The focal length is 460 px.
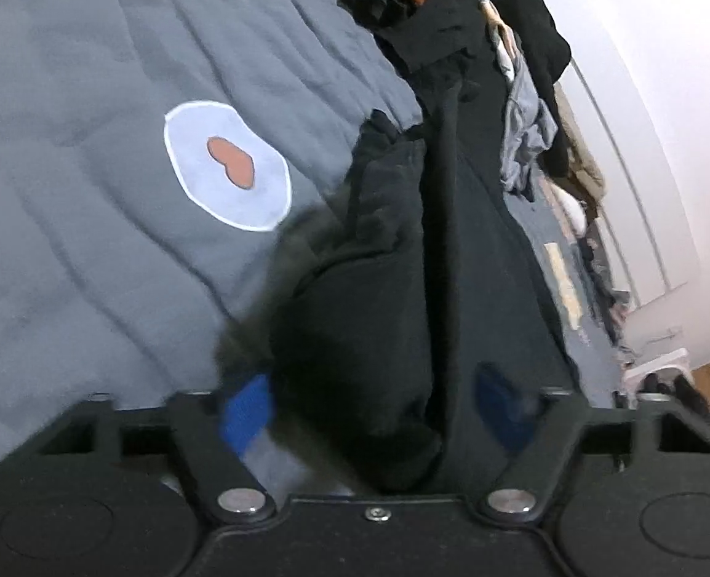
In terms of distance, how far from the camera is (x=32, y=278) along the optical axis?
10.4cm

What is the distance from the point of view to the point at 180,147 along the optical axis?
166 mm

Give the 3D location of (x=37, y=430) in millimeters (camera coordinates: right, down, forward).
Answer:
(-81, 37, 93)

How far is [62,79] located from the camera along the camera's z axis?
4.92 inches

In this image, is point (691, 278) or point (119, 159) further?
point (691, 278)

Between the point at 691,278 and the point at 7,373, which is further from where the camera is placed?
the point at 691,278

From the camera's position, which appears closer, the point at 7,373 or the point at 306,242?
the point at 7,373

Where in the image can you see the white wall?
[674,37]

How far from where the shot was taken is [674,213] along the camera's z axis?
1.627m

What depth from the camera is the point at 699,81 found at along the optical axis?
1.347 metres

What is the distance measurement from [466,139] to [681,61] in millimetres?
1633

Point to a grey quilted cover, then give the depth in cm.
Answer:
[46, 111], 11.8 cm

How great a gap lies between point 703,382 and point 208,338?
240.3cm

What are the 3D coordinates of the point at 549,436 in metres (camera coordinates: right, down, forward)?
(0.036, 0.028, 0.078)

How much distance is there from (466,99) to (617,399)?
2.855ft

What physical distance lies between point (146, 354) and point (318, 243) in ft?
0.364

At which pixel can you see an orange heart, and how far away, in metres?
(227,163), 0.186 metres

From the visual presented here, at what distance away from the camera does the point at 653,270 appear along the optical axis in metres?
1.770

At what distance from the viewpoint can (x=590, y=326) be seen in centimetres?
107.7

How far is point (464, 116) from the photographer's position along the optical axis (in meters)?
0.506
